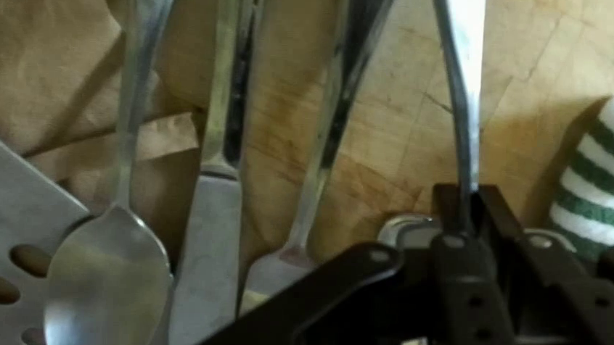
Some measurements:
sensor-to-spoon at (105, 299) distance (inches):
7.1
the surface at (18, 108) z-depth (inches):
6.5
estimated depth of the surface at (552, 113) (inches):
6.7
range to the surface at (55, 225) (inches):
7.0
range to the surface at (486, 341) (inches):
3.3
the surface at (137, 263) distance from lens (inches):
7.1
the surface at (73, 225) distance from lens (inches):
7.0
